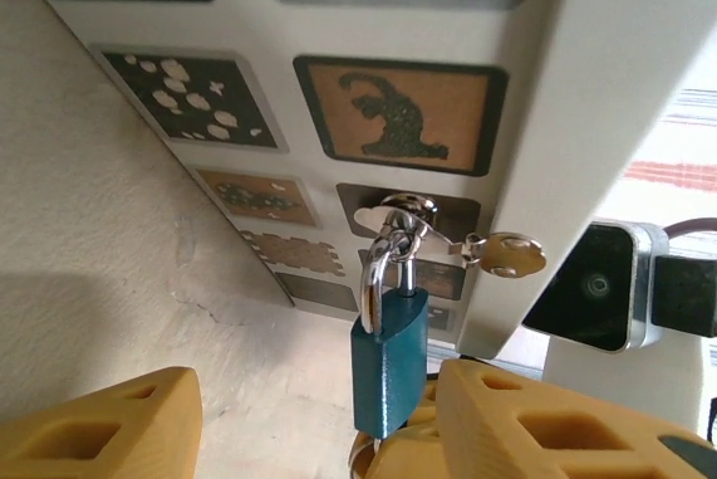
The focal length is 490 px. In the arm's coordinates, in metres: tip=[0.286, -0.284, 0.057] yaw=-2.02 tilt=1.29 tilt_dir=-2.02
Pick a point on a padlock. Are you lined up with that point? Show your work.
Padlock: pixel (388, 366)
Spot straight below the gripper: (126, 340)
Offset right in the image: about 0.008 m
Offset up in the image: about 0.000 m
Image right, in the arm's axes = (cos(yaw), sin(yaw)) = (cos(-2.02), sin(-2.02)) = (-0.434, -0.901)
Image up, in the arm's axes = (-sin(yaw), cos(yaw)) = (0.901, -0.434)
Move = offset right * image right + offset up * image up = 0.008 * (-0.434, -0.901) + 0.000 * (0.901, -0.434) = (-0.003, -0.007) m
New position = tip + move = (0.286, -0.284) + (-0.003, -0.007) = (0.283, -0.291) m
Length of the move = sqrt((-0.003)^2 + (-0.007)^2) = 0.008 m
Lined up (within 0.02 m)? 0.008 < 0.02, so yes
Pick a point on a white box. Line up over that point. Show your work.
White box: pixel (579, 96)
Spot straight below the gripper: (126, 340)
Offset right in the image: about -0.001 m
Offset up in the image: about 0.058 m
Image right, in the arm's axes = (cos(yaw), sin(yaw)) = (cos(-2.02), sin(-2.02)) = (-0.434, -0.901)
Image up, in the arm's axes = (-sin(yaw), cos(yaw)) = (0.901, -0.434)
Move = offset right * image right + offset up * image up = -0.001 * (-0.434, -0.901) + 0.058 * (0.901, -0.434) = (0.053, -0.024) m
New position = tip + move = (0.286, -0.284) + (0.053, -0.024) = (0.339, -0.308) m
Length of the move = sqrt(0.053^2 + (-0.024)^2) = 0.058 m
Lined up before moving (within 0.02 m)? 0.058 >= 0.02, so no
